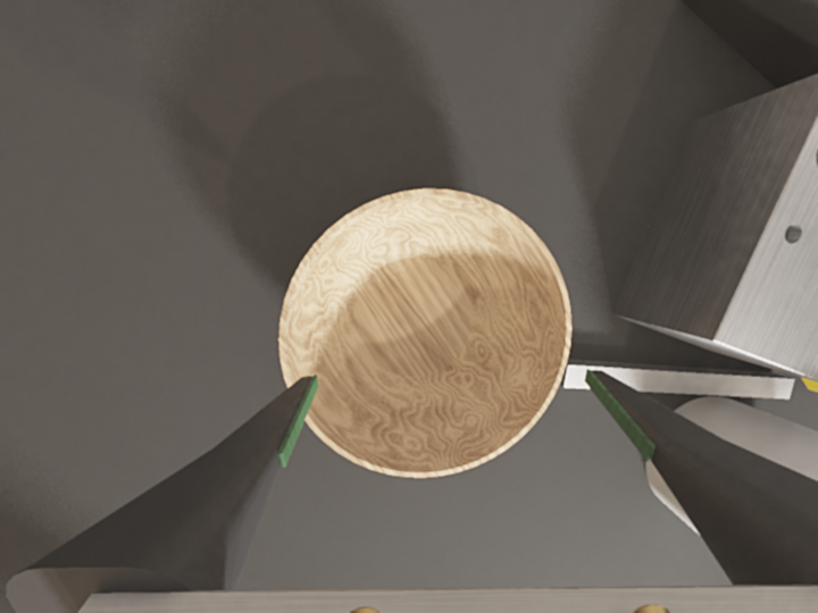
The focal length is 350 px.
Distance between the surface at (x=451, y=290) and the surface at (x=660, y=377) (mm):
134
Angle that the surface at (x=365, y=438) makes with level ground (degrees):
74
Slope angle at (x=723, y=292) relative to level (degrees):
90
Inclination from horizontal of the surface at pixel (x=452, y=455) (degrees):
80
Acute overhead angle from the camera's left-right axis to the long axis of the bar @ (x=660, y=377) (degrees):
6
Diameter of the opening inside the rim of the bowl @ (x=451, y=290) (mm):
111
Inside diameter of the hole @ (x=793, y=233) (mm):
8
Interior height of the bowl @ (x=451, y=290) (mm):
48
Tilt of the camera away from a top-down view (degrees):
12
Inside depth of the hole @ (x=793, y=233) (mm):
4
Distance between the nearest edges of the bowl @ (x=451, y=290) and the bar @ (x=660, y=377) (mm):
43
